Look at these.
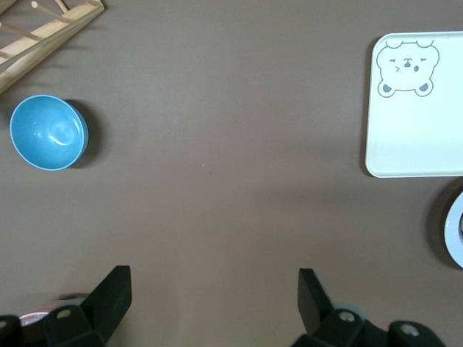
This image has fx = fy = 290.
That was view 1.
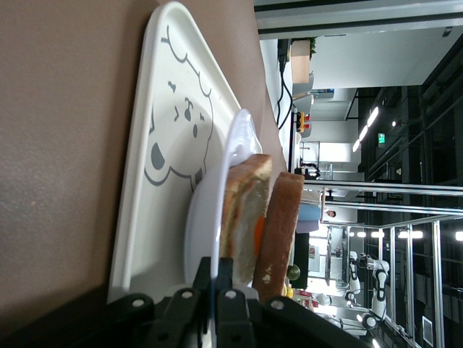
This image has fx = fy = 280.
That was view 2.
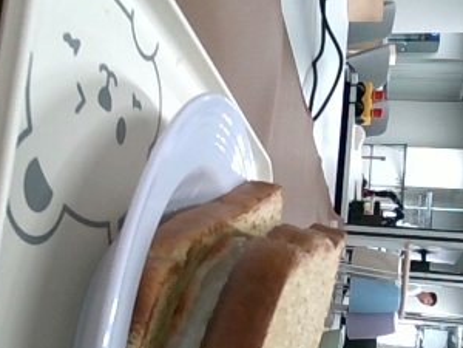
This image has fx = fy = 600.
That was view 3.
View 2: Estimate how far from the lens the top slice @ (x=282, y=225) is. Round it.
18 cm
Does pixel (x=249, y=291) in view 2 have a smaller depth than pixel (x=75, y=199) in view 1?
Yes
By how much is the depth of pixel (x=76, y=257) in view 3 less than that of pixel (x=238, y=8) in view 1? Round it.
31 cm
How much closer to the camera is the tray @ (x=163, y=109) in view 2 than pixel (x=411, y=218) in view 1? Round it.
41 cm
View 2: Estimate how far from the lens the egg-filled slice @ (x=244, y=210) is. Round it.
19 cm
